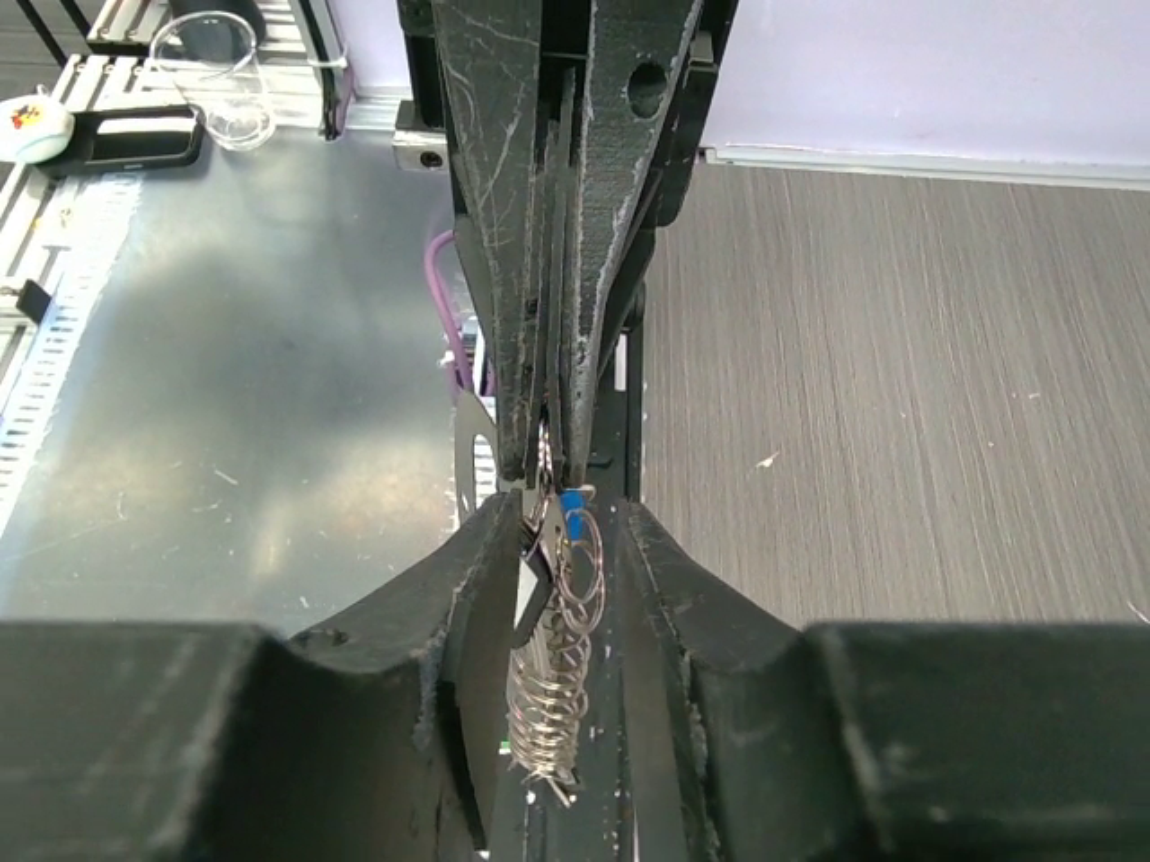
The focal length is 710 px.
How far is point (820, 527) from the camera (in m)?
0.534
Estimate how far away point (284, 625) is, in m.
0.492
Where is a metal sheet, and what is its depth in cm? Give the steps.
Location: (245, 462)
Edges: (73, 369), (446, 387)
Apparent size = √((446 - 73)² + (387 - 369)²) = 373 px
True size ≈ 31.0 cm
Distance from the camera = focal length · true size / apparent size = 710 · 31.0 / 373 = 59.0 cm
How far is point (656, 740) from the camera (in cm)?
7.4
